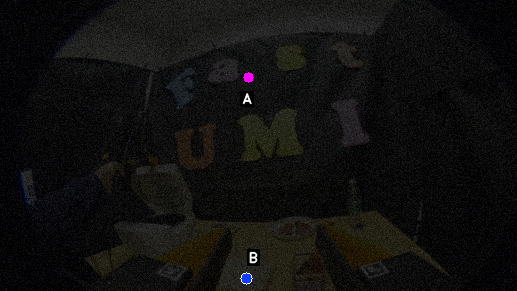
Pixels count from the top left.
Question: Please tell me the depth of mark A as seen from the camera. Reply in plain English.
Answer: Along the camera's viewing axis, mark A is 108.6 centimetres out.

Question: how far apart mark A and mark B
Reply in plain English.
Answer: Going straight from mark A to mark B covers 120.0 centimetres.

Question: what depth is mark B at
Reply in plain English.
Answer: In this image, the depth of mark B is roughly 25.7 centimetres.

